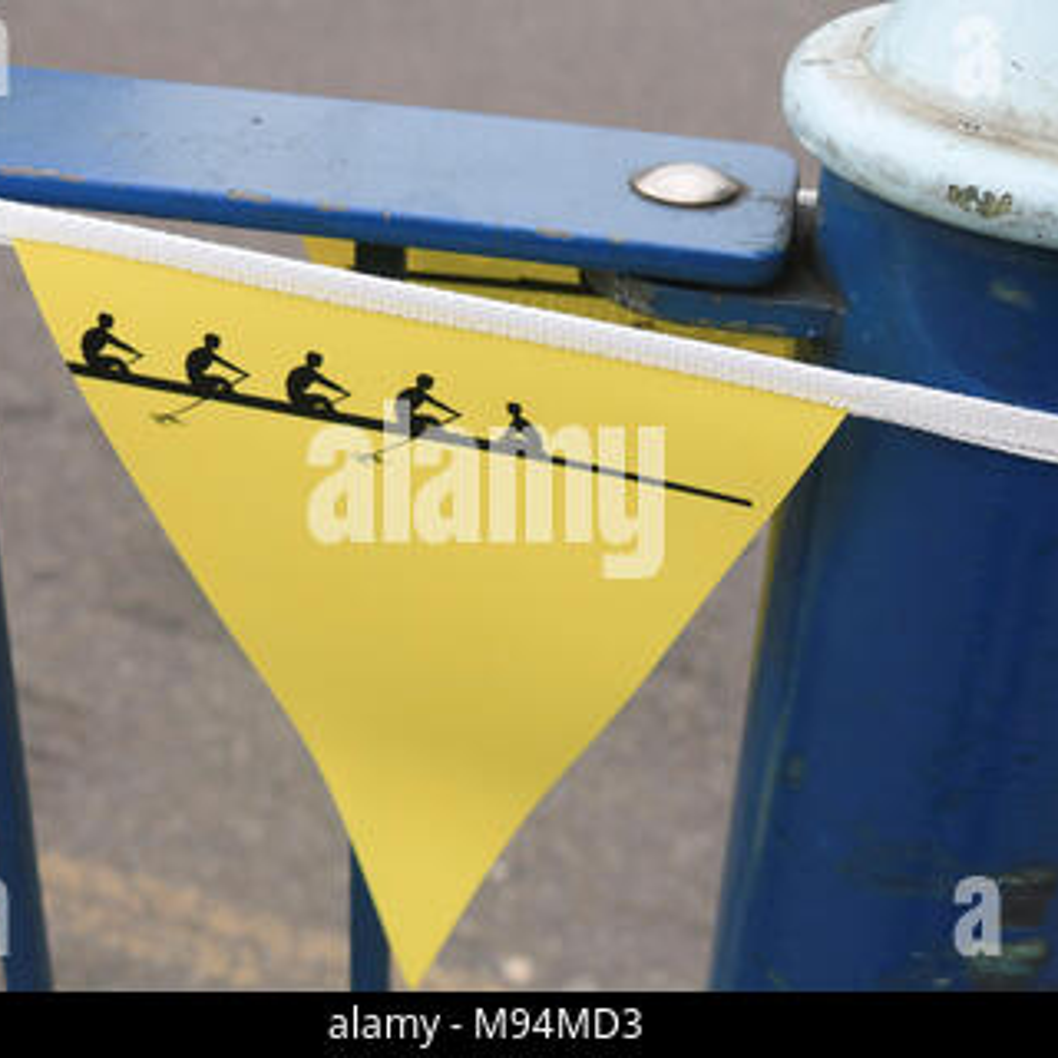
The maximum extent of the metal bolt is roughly 27 millimetres.
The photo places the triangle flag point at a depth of 618 millimetres.
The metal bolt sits 611 millimetres from the camera.
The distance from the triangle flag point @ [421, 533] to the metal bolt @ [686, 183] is 107 millimetres.
